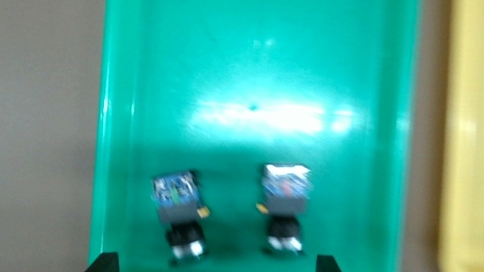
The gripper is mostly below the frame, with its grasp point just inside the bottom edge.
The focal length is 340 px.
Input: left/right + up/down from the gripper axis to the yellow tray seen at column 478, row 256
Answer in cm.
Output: You'd move 22.0 cm right and 5.6 cm down.
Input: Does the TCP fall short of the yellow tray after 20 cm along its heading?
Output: No.
